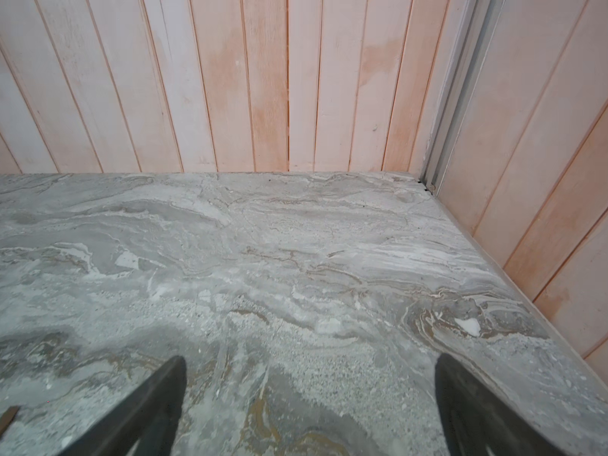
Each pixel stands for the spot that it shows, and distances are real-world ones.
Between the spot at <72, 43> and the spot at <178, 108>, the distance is 15.8 centimeters.
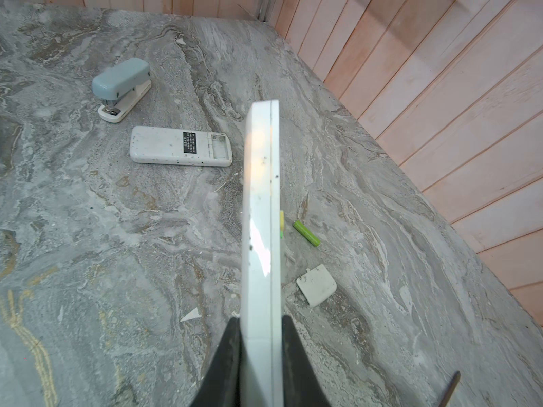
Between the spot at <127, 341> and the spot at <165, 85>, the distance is 35.7 centimeters.
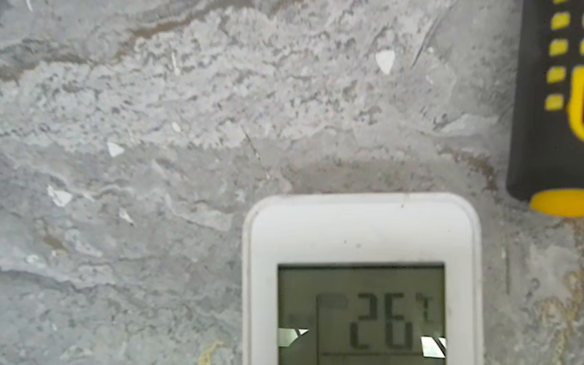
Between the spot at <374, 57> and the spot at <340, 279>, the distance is 5.7 centimeters.
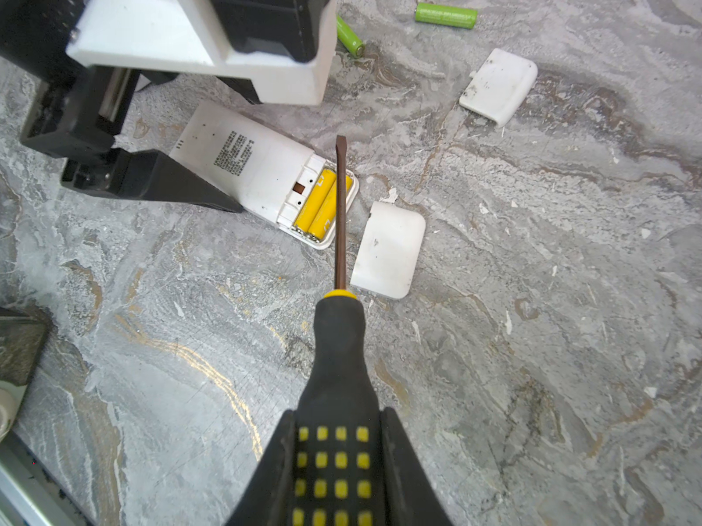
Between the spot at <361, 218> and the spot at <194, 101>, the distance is 15.9 centimeters.
